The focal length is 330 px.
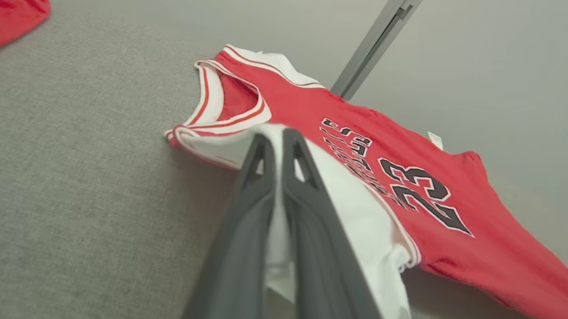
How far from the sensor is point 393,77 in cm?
76.5

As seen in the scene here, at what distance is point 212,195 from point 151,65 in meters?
0.167

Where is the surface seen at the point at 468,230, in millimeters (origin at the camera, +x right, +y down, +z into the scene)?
(181, 70, 328)

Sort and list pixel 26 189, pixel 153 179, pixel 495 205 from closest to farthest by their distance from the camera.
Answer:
pixel 26 189 < pixel 153 179 < pixel 495 205

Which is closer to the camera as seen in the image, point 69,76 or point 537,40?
point 69,76

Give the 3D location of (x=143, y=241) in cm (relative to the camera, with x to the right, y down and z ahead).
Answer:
(-8.1, 4.7, 19.7)

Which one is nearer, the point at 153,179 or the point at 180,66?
the point at 153,179

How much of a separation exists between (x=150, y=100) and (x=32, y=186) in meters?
0.117

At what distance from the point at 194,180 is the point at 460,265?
0.208 m

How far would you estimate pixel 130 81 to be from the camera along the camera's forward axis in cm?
28.8

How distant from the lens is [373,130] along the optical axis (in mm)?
414

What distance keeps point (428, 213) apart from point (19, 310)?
1.004ft

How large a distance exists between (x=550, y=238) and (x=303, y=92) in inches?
15.40

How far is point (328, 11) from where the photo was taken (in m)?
0.662

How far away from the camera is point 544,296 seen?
10.75 inches

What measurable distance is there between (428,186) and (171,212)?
0.276 meters

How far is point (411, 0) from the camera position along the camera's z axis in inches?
25.71

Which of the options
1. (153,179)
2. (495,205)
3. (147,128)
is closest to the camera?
(153,179)

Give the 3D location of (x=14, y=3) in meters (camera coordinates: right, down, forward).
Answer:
(-0.252, -0.144, 0.285)

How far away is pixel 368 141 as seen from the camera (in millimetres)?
395

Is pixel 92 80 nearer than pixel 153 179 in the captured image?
No

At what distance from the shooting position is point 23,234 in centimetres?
17.2

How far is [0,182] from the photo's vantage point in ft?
0.599
